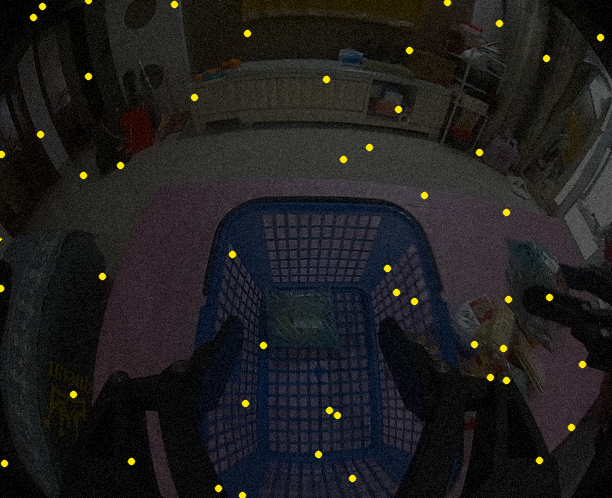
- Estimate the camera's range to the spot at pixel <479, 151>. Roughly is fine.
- 135cm
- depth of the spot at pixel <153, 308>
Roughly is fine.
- 27cm
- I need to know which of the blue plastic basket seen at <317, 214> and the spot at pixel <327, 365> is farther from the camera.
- the spot at pixel <327, 365>
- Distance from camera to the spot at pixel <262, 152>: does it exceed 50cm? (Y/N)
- Y
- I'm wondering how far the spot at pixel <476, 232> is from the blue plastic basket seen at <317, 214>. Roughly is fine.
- 34cm
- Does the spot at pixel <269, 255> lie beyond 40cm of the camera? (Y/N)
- N
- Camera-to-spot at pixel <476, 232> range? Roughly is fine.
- 36cm
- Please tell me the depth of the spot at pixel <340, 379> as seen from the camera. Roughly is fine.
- 24cm
